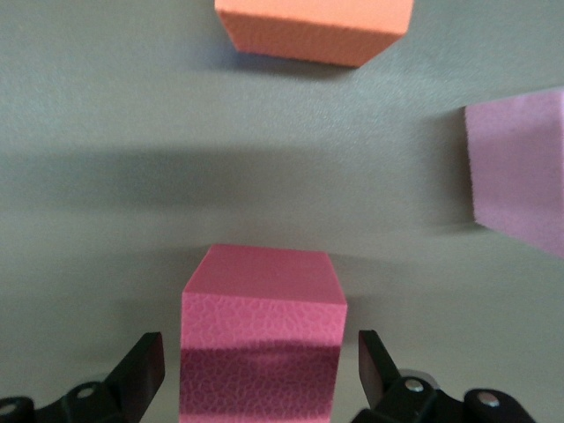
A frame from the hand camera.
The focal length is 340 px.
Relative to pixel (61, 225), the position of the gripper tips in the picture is lower.
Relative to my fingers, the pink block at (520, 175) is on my right.
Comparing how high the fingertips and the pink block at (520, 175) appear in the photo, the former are lower.
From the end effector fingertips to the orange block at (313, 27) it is 5.2 inches.
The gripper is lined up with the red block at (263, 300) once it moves 0.1 inches to the right and 1.3 inches up.
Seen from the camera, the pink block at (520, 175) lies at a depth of 5.0 inches.
